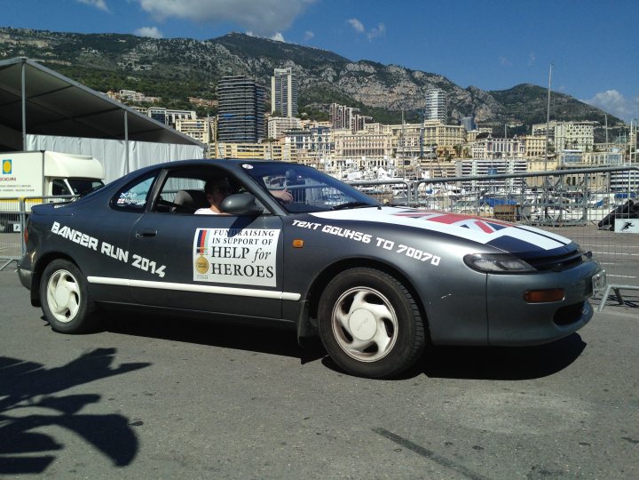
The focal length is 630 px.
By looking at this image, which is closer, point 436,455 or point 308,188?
point 436,455

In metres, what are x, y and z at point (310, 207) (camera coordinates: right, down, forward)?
(-0.07, -0.23, 4.43)

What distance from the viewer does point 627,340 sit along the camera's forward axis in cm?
503

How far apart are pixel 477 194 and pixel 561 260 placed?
3.98m

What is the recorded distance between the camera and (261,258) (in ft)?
14.0

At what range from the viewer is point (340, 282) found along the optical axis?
3.99 metres

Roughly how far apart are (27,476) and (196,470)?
0.73 m

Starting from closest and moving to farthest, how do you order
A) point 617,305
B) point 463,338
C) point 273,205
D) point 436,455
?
1. point 436,455
2. point 463,338
3. point 273,205
4. point 617,305

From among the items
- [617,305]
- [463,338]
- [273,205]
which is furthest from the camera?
[617,305]

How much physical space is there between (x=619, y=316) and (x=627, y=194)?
1.46m

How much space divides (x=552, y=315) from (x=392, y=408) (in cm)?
110

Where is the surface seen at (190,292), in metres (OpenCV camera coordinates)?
(-0.94, 0.38, 4.57)

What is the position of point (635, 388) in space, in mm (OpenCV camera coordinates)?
(1897, 888, 3783)

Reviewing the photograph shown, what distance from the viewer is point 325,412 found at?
3.44 m

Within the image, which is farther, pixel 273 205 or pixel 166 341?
pixel 166 341

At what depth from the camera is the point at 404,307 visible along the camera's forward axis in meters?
3.78

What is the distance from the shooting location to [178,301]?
183 inches

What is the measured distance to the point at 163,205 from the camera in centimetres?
496

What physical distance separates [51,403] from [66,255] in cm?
197

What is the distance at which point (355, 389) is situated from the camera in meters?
3.81

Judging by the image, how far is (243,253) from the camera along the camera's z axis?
434 cm

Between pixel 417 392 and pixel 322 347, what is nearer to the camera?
pixel 417 392

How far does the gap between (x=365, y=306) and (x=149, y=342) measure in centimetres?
211
